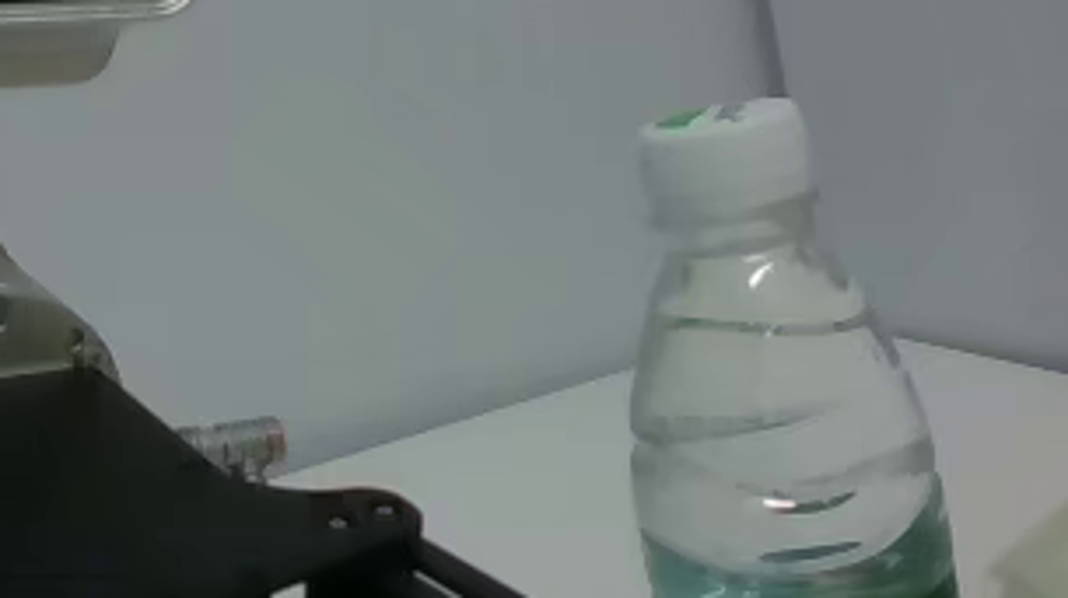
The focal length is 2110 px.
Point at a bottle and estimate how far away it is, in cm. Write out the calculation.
Position in the image: (786, 484)
Edges: (653, 581), (946, 528)
Apparent size = √((946 − 653)² + (581 − 528)²) = 298 px
Actual size ≈ 5.7 cm
Distance from the camera = focal length × actual size / apparent size = 2110 × 5.7 / 298 = 40.4 cm
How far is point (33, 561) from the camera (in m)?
0.345
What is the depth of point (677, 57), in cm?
93.3
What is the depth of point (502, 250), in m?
0.927
